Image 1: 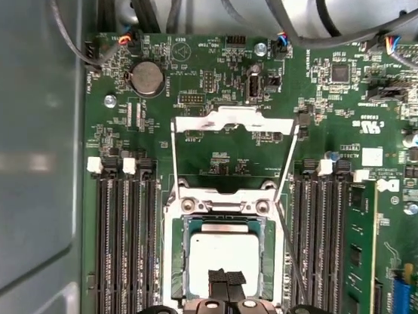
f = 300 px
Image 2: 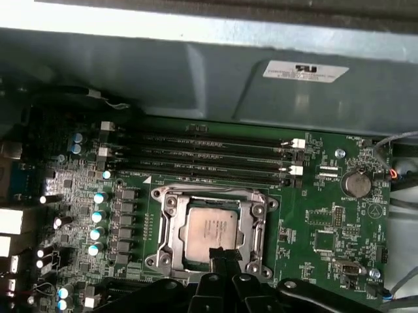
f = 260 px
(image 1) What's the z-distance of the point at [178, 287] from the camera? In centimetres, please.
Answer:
18.6 cm
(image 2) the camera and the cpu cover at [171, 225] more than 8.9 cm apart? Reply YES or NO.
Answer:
YES
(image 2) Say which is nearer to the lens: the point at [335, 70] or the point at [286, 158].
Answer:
the point at [335, 70]
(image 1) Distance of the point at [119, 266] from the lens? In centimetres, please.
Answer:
18.5 cm
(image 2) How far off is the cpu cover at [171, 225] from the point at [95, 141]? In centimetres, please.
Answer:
9.4 cm
